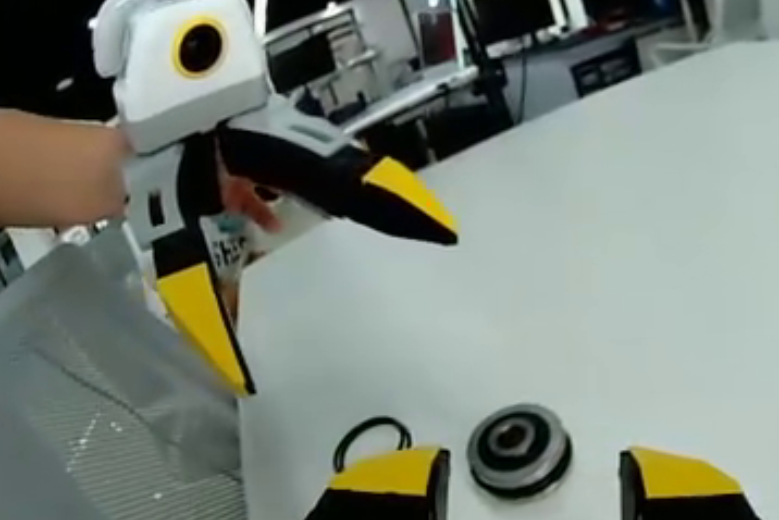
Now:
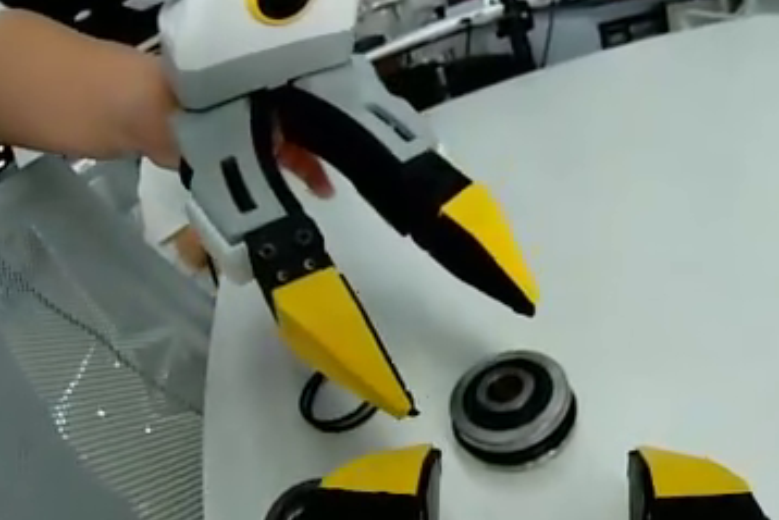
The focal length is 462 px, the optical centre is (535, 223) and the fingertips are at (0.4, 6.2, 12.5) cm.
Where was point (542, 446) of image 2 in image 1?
[545, 481]
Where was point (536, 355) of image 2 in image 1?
[535, 407]
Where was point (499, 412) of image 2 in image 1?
[507, 456]
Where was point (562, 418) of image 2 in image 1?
[560, 456]
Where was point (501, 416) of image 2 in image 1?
[509, 459]
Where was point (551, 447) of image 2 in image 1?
[552, 481]
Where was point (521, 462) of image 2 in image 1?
[527, 495]
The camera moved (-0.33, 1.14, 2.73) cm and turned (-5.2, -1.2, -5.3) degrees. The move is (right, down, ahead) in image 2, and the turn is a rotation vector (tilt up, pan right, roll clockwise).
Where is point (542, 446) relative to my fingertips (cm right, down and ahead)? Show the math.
In image 1: (545, 481)
Lens distortion: too large to triangulate
Depth by eye ≈ 13.2 cm
Right of the camera ≈ 0.2 cm
Down from the camera ≈ 6.9 cm
From the fingertips = (right, down, depth) - fingertips = (0.2, 6.9, 13.2) - (0.4, 6.2, 12.5) = (-0.2, 0.7, 0.7) cm
Between the fingers? maybe
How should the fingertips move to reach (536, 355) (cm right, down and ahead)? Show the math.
In image 1: (535, 407)
Lens distortion: small
Corrected for the turn = (535, 407) rotated by (5.2, 1.2, 5.3) degrees = (530, 360)
Shift in x = 530 - 536 = -6 px, too small to triangulate
Depth by eye ≈ 15.8 cm
Right of the camera ≈ 0.0 cm
Down from the camera ≈ 4.7 cm
From the fingertips = (right, down, depth) - fingertips = (0.0, 4.7, 15.8) - (0.4, 6.2, 12.5) = (-0.4, -1.5, 3.3) cm
Between the fingers? no
